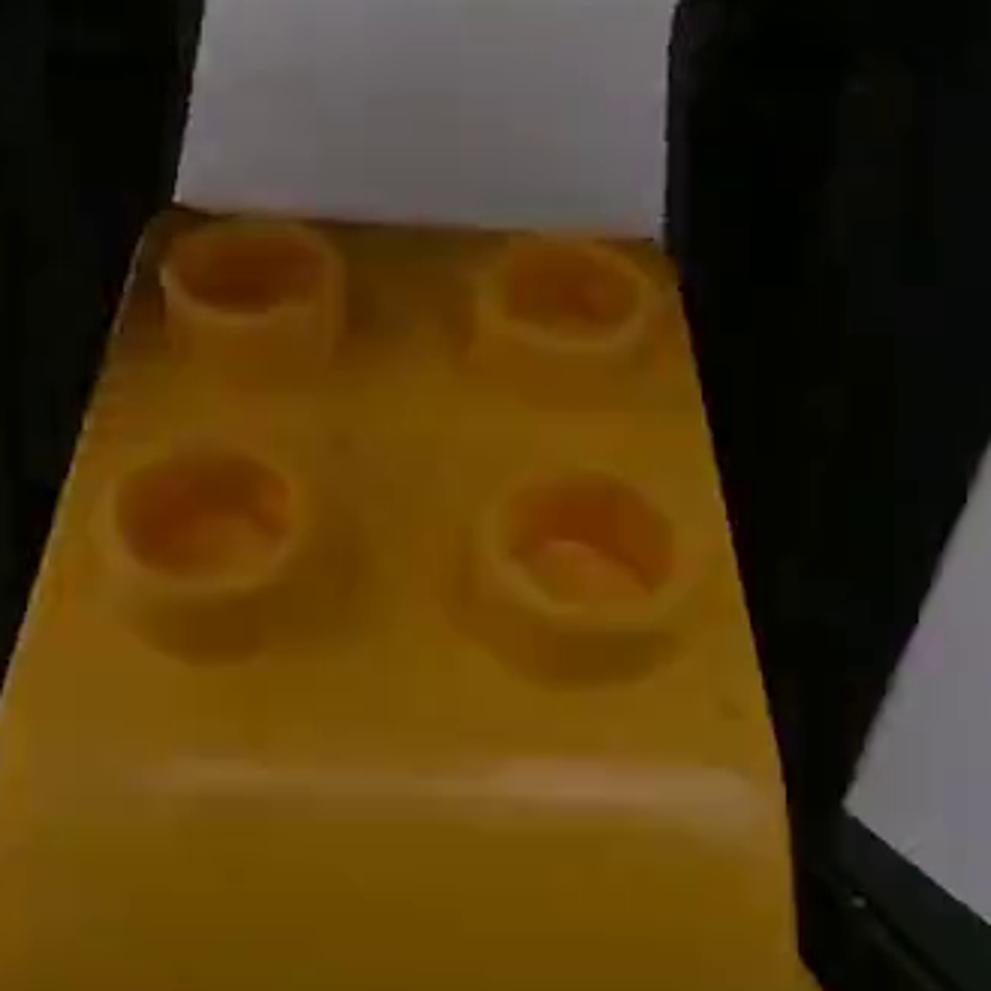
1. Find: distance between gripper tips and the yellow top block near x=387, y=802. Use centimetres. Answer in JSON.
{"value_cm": 5.0}
